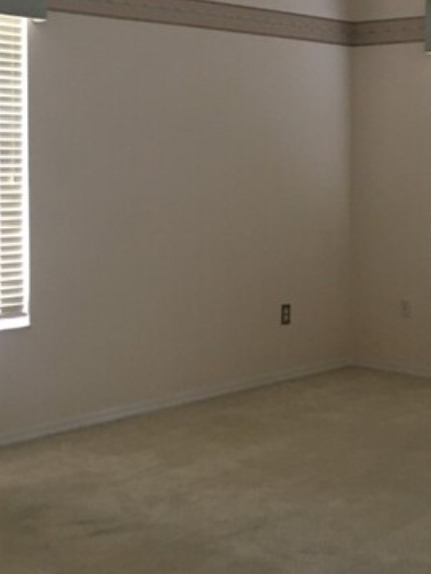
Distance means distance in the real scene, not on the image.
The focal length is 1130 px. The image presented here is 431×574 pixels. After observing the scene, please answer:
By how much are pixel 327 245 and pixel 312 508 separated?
2.84m

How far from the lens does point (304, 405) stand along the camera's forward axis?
6075 millimetres

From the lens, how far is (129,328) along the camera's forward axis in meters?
5.85

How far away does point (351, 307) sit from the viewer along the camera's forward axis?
283 inches

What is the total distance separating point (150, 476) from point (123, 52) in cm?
217

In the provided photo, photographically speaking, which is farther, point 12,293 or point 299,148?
point 299,148

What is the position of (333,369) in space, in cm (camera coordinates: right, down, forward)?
(74, 51, 706)

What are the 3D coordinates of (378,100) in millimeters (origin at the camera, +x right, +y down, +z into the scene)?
(1010, -1155, 6911)

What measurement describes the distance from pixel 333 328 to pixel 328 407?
3.72 feet

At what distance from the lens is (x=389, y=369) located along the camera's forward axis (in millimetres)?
6995

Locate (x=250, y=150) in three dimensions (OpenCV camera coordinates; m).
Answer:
(0.20, -0.78, 6.40)

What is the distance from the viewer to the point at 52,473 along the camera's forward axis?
4854 mm

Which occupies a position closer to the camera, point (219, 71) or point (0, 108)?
point (0, 108)

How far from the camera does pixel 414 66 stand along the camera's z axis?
6726 millimetres

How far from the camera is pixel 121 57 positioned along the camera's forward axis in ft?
18.6

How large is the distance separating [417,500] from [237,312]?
2180mm

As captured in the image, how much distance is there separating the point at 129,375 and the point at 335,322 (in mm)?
1726

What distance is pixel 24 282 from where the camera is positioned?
5.36 m

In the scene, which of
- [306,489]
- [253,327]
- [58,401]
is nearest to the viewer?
[306,489]

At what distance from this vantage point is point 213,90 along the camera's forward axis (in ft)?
20.2

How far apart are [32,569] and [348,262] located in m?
3.79

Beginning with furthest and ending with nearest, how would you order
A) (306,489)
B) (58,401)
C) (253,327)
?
(253,327)
(58,401)
(306,489)

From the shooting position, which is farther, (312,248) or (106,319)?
(312,248)
